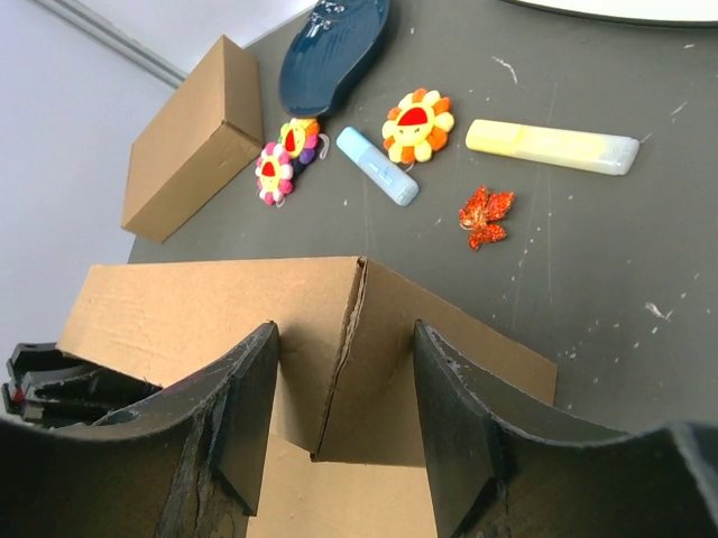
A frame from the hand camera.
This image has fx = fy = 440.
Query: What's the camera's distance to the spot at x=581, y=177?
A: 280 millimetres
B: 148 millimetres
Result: A: 280 millimetres
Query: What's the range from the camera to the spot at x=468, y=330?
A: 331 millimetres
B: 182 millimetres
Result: B: 182 millimetres
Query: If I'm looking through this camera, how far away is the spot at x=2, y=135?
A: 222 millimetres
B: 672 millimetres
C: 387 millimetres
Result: B: 672 millimetres
